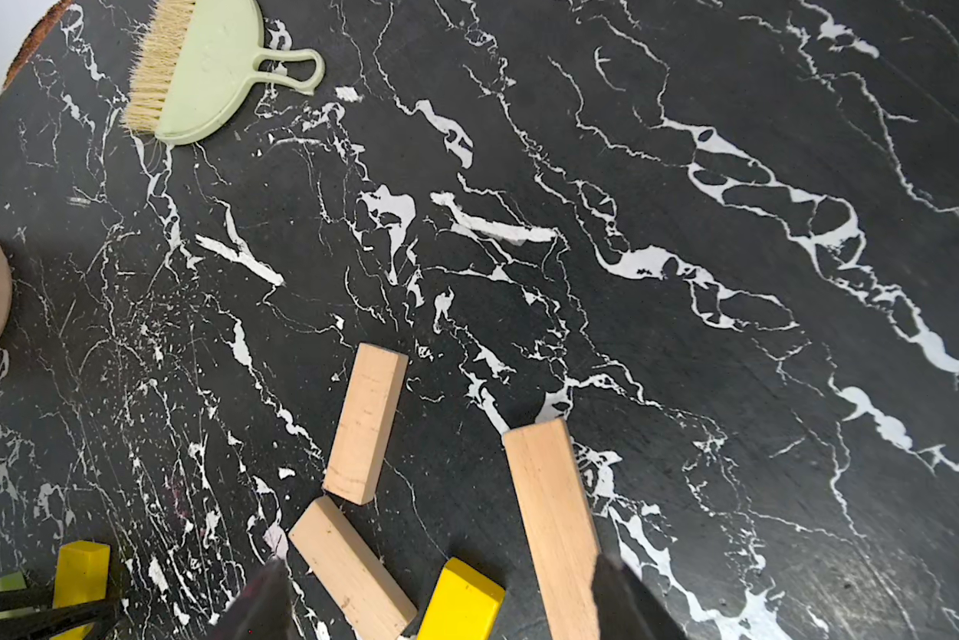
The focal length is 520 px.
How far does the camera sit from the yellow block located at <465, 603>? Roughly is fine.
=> About 24 cm.
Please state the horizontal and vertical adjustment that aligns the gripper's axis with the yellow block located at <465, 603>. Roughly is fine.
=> 1 cm to the right, 14 cm down.
